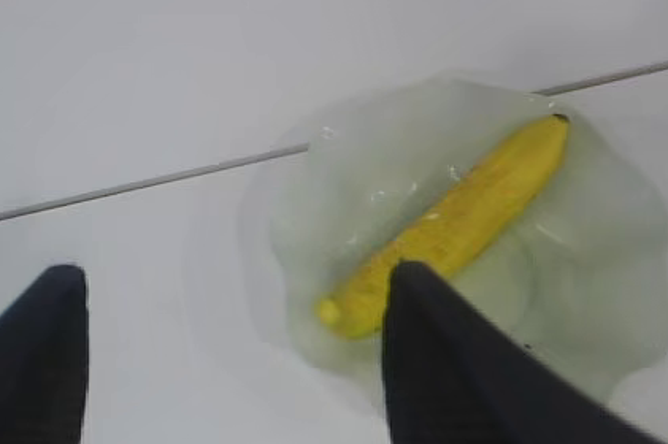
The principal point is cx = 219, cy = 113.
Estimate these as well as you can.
Position of the banana w.r.t. the fingertips, camera axes x forward, y right, z up, in inches.
Answer: (13.5, 5.9, -0.9)
